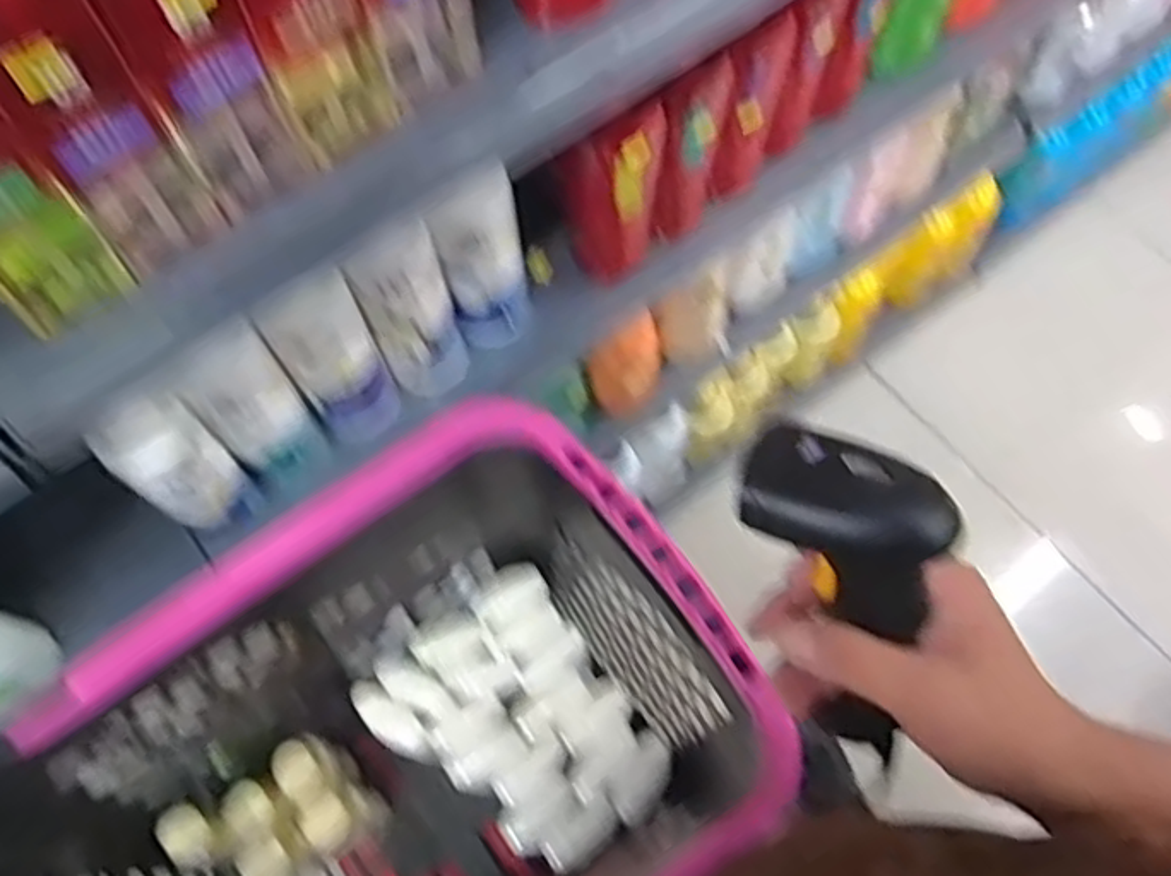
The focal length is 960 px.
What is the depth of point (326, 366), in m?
0.77
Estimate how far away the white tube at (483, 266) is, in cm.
82.8
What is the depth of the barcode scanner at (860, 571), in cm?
43.5
